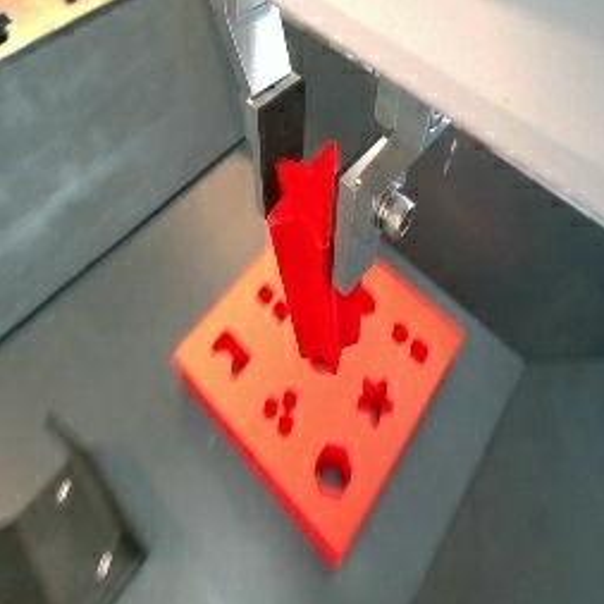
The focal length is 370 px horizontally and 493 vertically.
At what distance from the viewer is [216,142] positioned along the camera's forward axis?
60.1cm

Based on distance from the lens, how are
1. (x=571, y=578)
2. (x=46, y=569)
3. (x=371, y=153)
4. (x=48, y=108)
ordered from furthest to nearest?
(x=48, y=108) → (x=46, y=569) → (x=571, y=578) → (x=371, y=153)

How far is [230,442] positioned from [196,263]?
0.656 feet

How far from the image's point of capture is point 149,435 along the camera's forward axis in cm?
41.4

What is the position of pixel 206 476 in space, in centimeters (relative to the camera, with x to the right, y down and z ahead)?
(-10.3, 14.1, 39.7)

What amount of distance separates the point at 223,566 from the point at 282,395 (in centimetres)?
13.8

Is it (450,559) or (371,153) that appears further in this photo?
(450,559)

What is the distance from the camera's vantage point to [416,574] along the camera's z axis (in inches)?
14.28

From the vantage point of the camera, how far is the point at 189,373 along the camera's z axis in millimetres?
392

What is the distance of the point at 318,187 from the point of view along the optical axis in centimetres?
13.5

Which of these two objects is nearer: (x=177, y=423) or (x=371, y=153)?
(x=371, y=153)

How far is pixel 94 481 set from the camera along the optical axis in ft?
1.123

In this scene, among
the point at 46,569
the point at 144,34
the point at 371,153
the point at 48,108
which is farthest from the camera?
the point at 144,34

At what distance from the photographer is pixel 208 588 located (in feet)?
1.159

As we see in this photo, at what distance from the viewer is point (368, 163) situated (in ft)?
0.342

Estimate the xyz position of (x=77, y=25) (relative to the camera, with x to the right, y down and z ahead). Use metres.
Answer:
(-0.302, -0.280, 0.493)

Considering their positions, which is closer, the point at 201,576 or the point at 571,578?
the point at 571,578

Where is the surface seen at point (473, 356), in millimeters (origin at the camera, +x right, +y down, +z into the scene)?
(214, 51, 466)

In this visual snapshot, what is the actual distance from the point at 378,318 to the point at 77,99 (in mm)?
451

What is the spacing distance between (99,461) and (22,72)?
1.230 feet

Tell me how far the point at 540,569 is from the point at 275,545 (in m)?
0.233

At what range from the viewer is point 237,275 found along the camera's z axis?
509mm

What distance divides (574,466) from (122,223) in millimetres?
576
